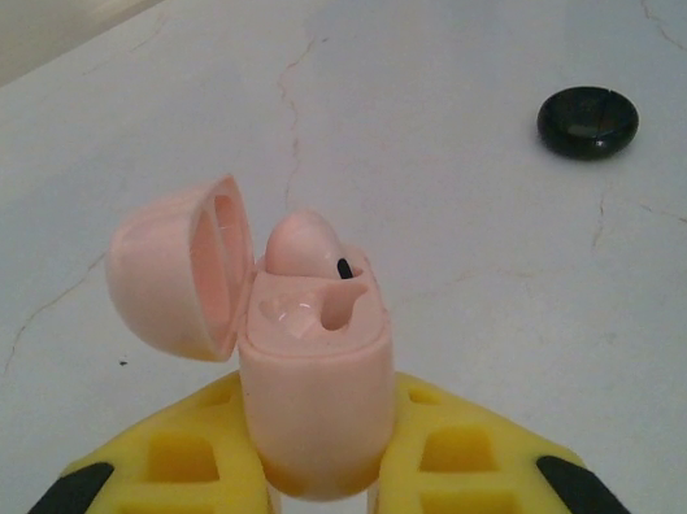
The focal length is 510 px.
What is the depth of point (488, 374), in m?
0.205
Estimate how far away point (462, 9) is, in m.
0.408
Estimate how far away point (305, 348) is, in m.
0.061
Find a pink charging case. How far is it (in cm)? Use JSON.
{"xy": [191, 291], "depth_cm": 6.2}
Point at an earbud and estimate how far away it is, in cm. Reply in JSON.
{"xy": [304, 245], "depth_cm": 8.3}
